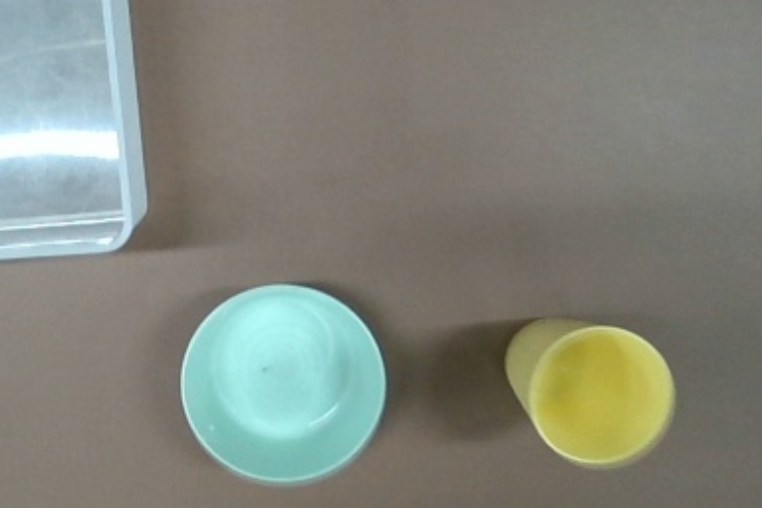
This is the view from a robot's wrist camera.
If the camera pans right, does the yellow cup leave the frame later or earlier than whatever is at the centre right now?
later
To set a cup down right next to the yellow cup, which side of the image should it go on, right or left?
right
